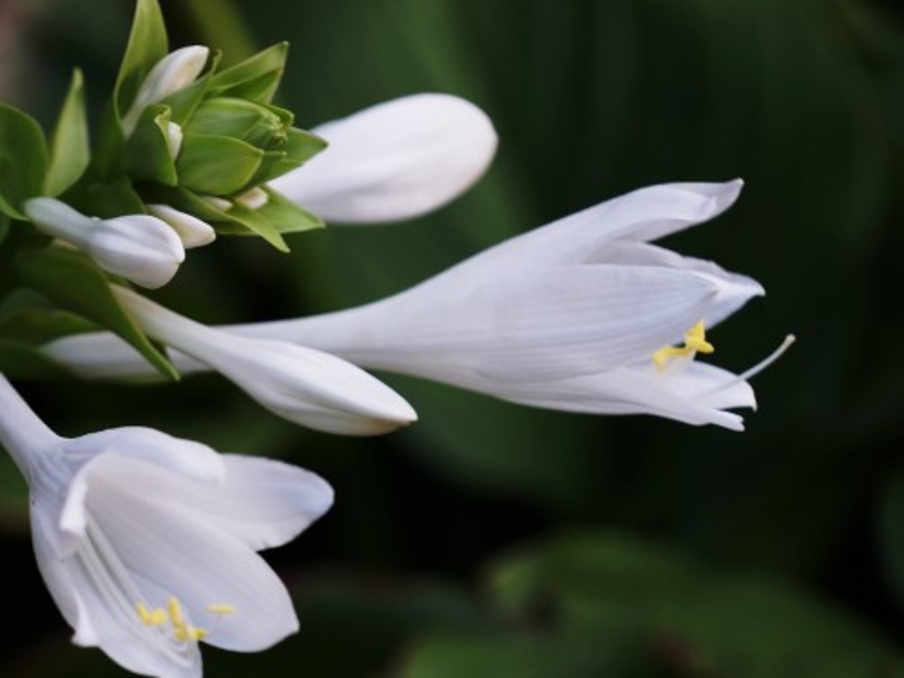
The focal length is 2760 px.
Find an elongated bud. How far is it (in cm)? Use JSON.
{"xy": [115, 240], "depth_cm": 43.2}
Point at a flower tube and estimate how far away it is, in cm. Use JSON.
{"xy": [544, 318], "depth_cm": 44.7}
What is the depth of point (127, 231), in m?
0.432
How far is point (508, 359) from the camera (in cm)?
45.0
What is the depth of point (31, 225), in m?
0.446
